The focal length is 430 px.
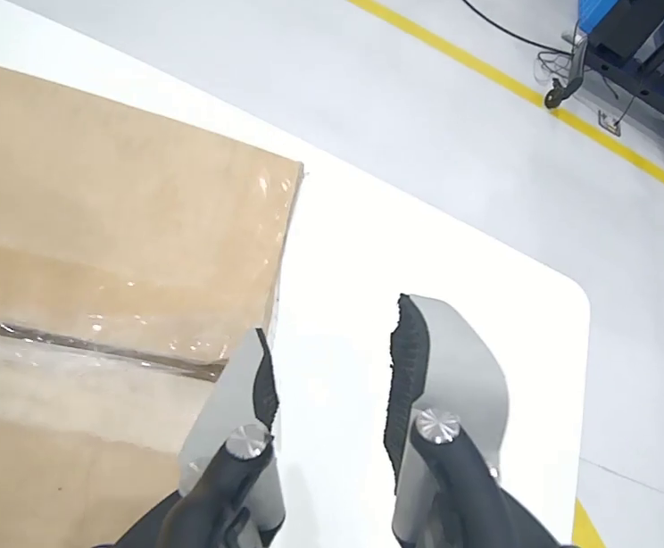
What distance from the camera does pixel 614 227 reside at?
1.589m

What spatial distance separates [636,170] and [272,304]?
85.60 inches

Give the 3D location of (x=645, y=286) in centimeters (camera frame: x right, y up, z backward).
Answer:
(115.2, -3.8, -147.8)

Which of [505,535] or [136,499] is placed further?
[136,499]

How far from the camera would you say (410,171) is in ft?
4.611

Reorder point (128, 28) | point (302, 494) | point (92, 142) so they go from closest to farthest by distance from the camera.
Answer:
1. point (92, 142)
2. point (302, 494)
3. point (128, 28)

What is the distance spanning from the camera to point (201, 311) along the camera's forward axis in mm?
181

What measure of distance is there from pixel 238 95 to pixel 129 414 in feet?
4.427

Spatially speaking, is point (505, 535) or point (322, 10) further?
point (322, 10)

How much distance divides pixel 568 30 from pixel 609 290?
1.588 metres

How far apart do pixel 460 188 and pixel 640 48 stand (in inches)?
54.53

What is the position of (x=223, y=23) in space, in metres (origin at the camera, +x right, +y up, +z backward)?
(-0.359, 0.814, -1.495)

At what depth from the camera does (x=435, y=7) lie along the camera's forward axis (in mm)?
1942

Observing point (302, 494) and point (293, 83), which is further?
point (293, 83)

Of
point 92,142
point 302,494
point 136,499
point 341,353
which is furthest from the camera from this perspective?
point 341,353

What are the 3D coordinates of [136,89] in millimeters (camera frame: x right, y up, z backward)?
(-188, 175, -434)

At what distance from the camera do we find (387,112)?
1.512 metres

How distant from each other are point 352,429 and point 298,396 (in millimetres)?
52

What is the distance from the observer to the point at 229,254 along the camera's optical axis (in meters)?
0.198

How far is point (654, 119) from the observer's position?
2062 mm

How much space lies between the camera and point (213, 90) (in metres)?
1.335

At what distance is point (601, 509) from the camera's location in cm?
99.0

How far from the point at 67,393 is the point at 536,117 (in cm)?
199.0
